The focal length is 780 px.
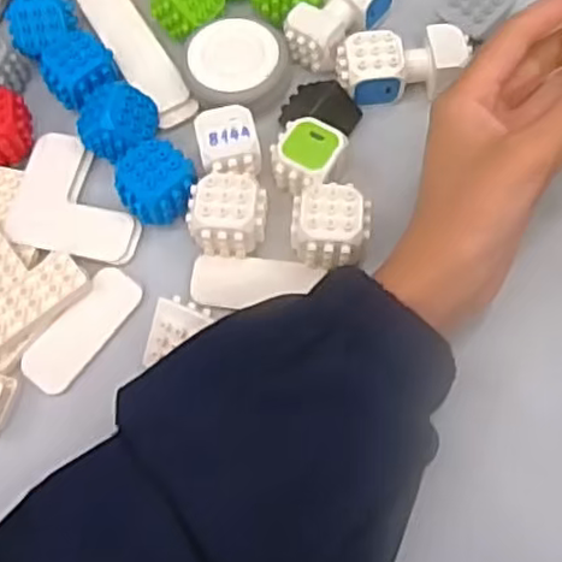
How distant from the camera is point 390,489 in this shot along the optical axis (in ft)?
1.028

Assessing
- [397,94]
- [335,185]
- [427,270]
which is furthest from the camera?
[397,94]

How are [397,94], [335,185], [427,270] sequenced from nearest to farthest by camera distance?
[427,270], [335,185], [397,94]

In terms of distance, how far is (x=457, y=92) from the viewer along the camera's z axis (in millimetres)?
339

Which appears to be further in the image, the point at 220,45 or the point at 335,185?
the point at 220,45

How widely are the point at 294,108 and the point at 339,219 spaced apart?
0.286ft

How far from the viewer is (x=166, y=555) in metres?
0.290

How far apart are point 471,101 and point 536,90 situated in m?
0.049

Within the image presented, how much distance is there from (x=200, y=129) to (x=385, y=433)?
17.4 cm

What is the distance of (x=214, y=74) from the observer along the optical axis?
411 millimetres

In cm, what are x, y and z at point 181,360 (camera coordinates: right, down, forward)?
(-4.4, 3.4, 34.0)

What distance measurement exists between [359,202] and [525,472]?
0.137m

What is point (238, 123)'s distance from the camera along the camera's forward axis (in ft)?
1.273

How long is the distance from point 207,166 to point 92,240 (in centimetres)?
6.9

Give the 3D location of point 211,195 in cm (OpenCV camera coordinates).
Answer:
(-3.4, -4.2, 37.1)

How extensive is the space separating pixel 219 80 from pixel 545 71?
162 millimetres

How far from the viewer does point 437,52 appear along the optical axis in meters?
0.410

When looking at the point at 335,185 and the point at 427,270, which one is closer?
the point at 427,270

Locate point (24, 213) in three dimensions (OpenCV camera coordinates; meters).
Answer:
(-0.132, -0.035, 0.392)

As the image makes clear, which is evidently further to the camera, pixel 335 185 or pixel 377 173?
pixel 377 173

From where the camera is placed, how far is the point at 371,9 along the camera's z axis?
432mm

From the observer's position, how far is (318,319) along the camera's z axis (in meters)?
0.327

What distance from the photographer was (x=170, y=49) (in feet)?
1.428
